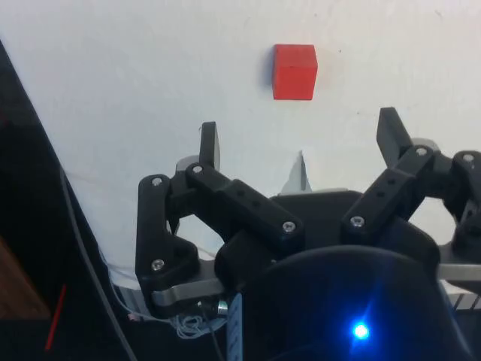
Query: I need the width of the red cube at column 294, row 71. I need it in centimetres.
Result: 5.3
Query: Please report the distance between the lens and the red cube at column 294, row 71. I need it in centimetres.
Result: 54.3
